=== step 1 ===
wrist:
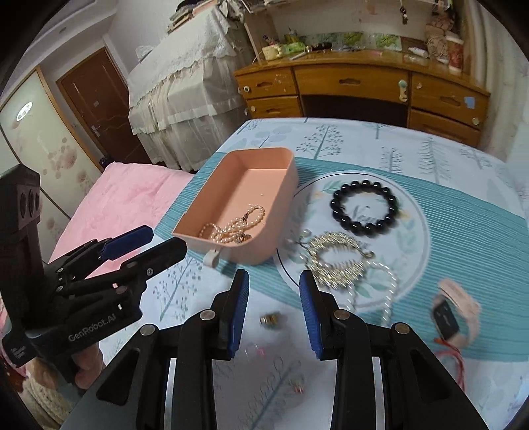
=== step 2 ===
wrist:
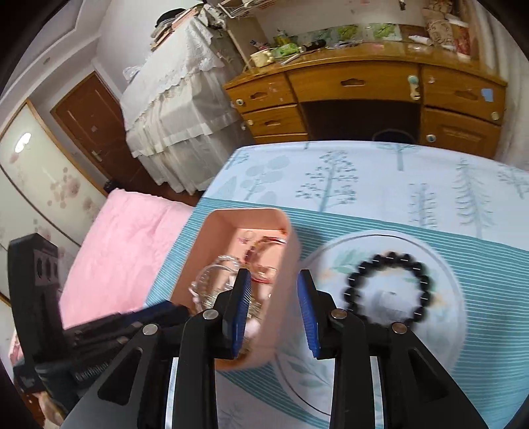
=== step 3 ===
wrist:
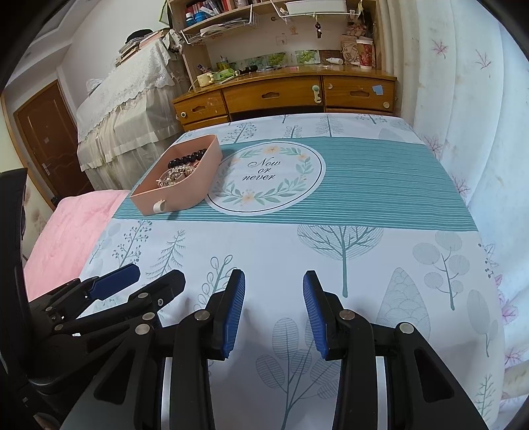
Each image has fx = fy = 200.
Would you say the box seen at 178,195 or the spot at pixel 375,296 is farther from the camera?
box seen at 178,195
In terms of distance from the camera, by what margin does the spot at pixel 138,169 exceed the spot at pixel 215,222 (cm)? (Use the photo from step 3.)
99.2
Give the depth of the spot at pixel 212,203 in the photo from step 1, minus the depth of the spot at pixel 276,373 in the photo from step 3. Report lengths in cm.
17.5
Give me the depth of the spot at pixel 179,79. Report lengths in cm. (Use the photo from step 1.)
95.5
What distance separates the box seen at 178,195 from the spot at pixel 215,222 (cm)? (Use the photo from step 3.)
7.7
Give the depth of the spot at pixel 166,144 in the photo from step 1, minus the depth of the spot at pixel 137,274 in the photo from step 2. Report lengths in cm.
94.5
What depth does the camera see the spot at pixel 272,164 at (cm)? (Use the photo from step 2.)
34.7
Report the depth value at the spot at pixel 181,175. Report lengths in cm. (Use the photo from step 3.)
32.4
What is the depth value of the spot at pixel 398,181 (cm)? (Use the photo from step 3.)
25.9
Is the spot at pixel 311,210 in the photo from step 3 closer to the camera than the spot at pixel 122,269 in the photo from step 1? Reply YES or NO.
NO
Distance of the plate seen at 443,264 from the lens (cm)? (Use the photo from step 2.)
15.0
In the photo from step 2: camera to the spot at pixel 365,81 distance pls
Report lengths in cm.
50.9
